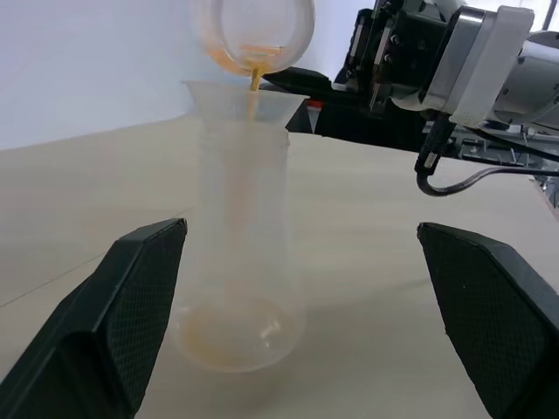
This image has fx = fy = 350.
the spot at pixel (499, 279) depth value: 6.7 cm
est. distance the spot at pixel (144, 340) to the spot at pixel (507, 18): 19.3 cm
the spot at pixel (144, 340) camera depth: 7.2 cm
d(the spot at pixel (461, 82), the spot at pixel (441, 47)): 2.2 cm
